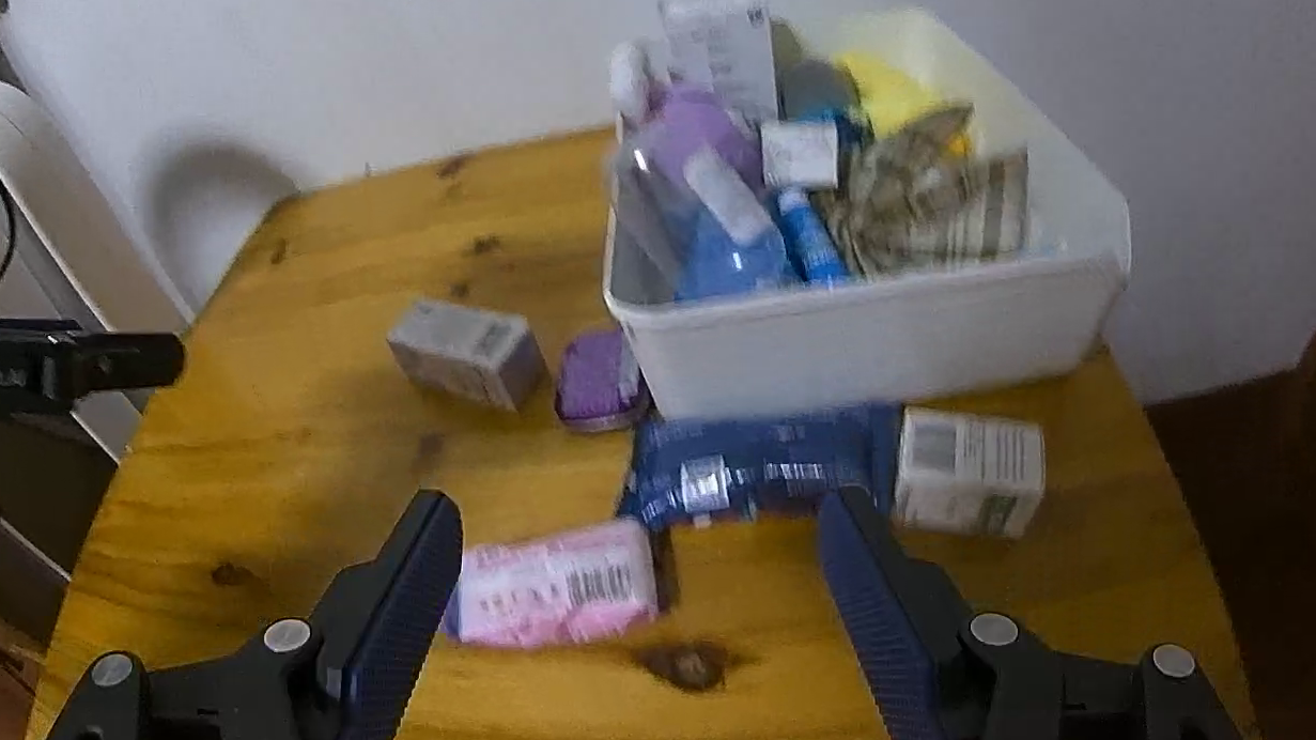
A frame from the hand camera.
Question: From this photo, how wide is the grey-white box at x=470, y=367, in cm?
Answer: I'd put it at 5.3 centimeters.

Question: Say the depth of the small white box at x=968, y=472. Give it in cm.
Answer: Approximately 23.6 centimeters.

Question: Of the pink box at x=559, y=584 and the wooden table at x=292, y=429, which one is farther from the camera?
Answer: The wooden table is further.

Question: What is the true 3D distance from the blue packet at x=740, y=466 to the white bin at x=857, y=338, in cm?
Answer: I get 7.4 centimeters.

